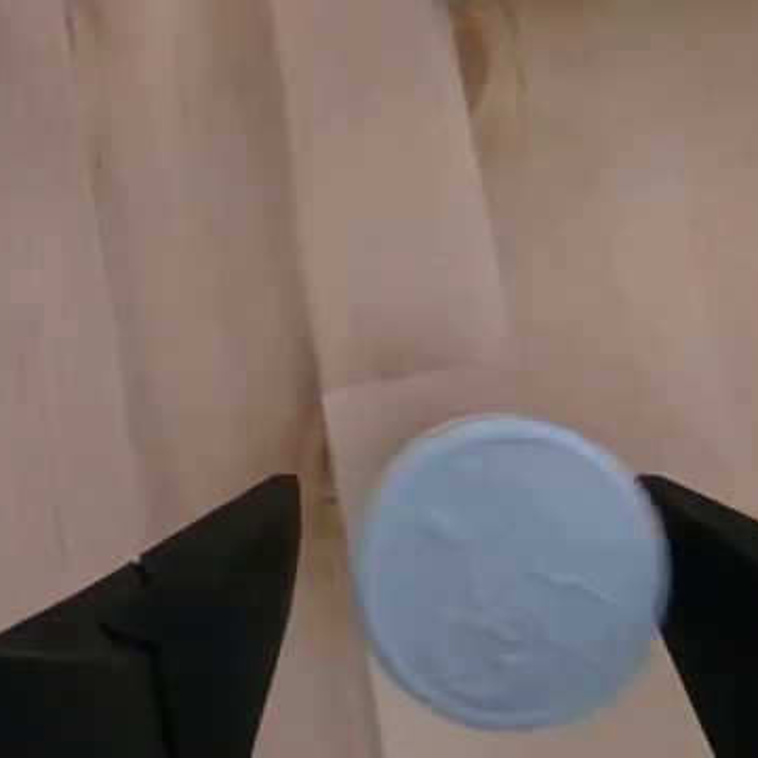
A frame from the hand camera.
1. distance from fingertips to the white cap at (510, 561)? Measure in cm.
The white cap at (510, 561) is 2.8 cm away.
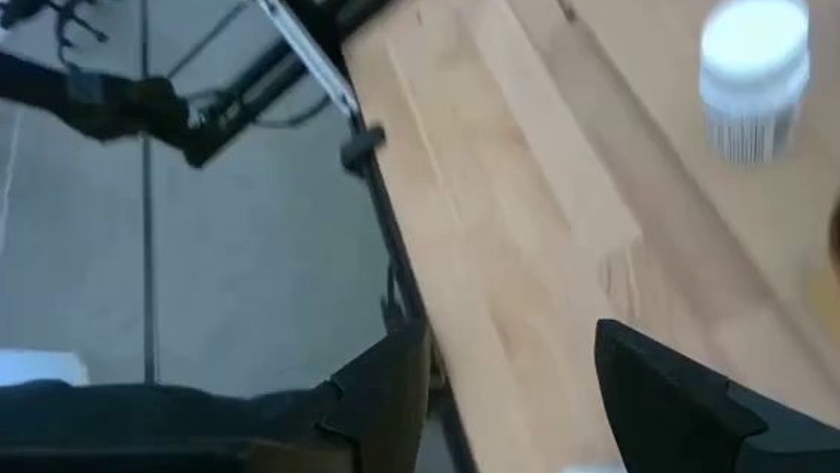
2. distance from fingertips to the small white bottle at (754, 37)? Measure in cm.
The small white bottle at (754, 37) is 20.0 cm away.
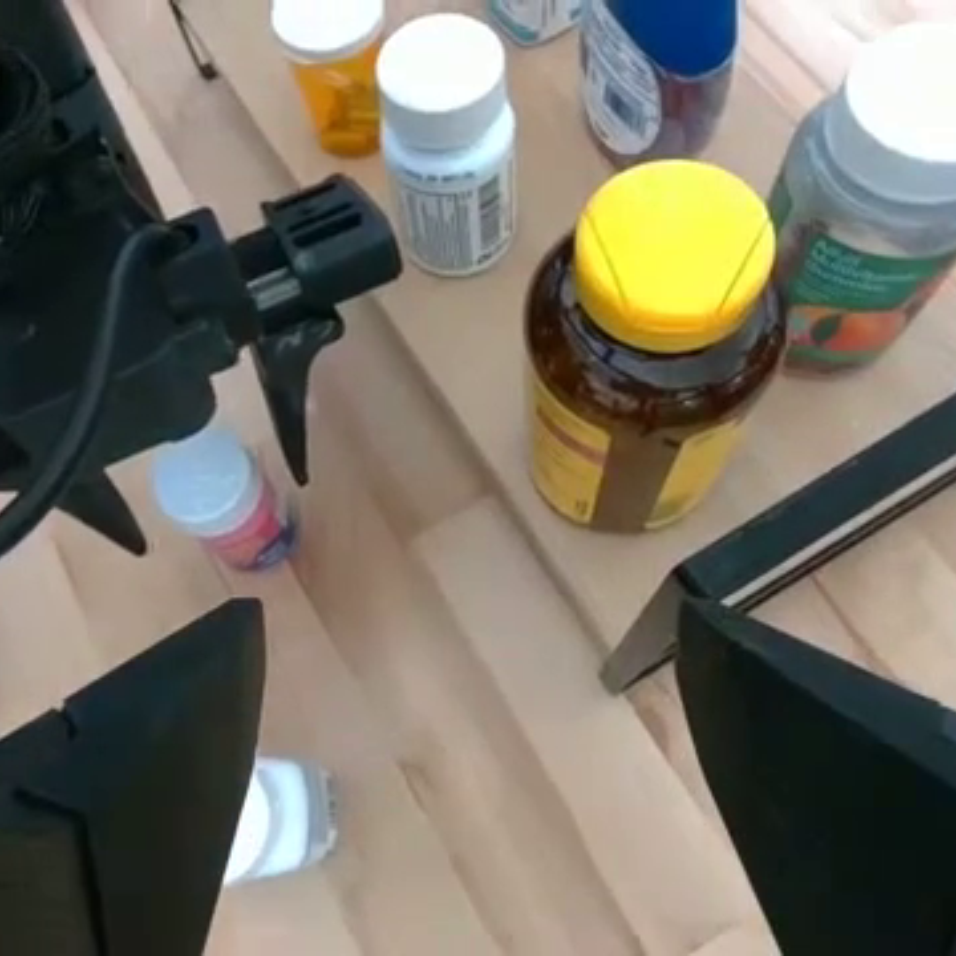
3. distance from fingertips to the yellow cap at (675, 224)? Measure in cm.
The yellow cap at (675, 224) is 14.0 cm away.
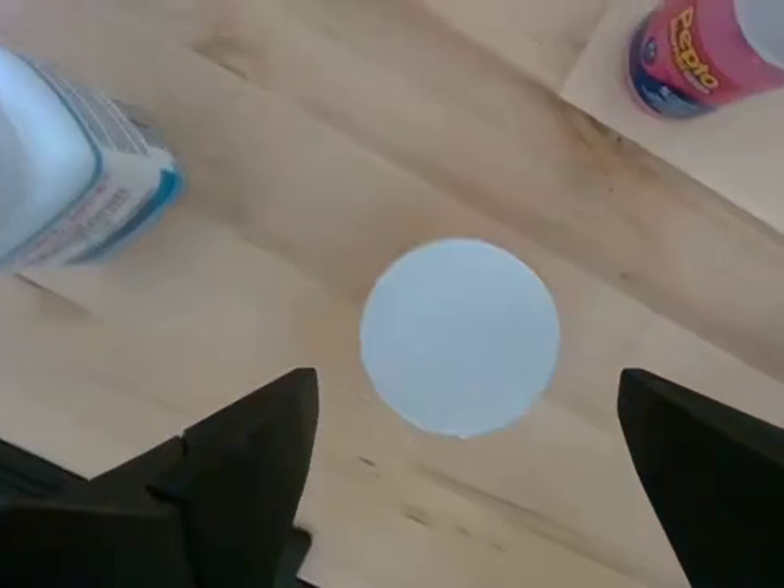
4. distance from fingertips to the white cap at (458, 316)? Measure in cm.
The white cap at (458, 316) is 1.6 cm away.
